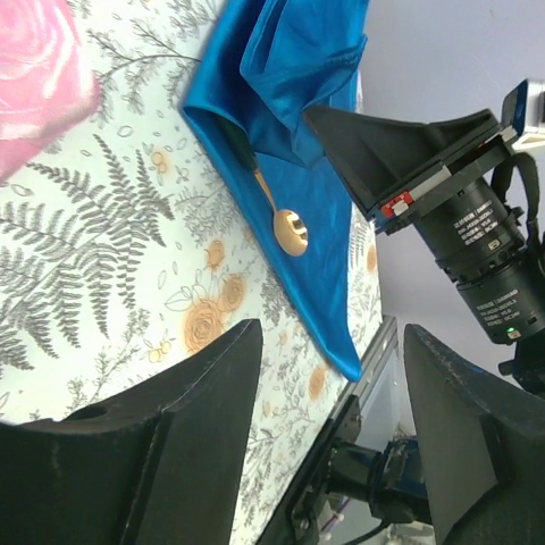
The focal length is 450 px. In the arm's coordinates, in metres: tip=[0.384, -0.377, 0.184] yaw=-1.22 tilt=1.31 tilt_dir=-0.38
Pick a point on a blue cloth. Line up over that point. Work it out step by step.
Blue cloth: pixel (257, 87)
Spot straight below the gripper: (24, 304)
Error right in the image ≈ 0.124 m
Error up in the image ≈ 0.132 m
Image right, in the arm's axes = (cos(yaw), sin(yaw)) = (cos(-1.22), sin(-1.22)) = (0.344, -0.939)
Image up, in the arm's axes = (-sin(yaw), cos(yaw)) = (0.939, 0.344)
Move = error right · image right + error up · image up = 0.124 · (0.344, -0.939) + 0.132 · (0.939, 0.344) = (0.167, -0.071) m
Target = tip + move = (0.384, -0.377) + (0.167, -0.071) = (0.551, -0.448) m
Length of the move = √(0.167² + (-0.071)²) = 0.181 m
Lined up before moving (within 0.02 m)? 0.181 ≥ 0.02, so no
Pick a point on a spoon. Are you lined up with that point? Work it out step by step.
Spoon: pixel (290, 229)
Spot straight below the gripper: (24, 304)
Error right in the image ≈ 0.216 m
Error up in the image ≈ 0.041 m
Image right, in the arm's axes = (cos(yaw), sin(yaw)) = (cos(-1.22), sin(-1.22)) = (0.344, -0.939)
Image up, in the arm's axes = (-sin(yaw), cos(yaw)) = (0.939, 0.344)
Move = error right · image right + error up · image up = 0.216 · (0.344, -0.939) + 0.041 · (0.939, 0.344) = (0.113, -0.189) m
Target = tip + move = (0.384, -0.377) + (0.113, -0.189) = (0.497, -0.566) m
Length of the move = √(0.113² + (-0.189)²) = 0.220 m
Lined up (within 0.02 m)? 0.220 ≥ 0.02, so no
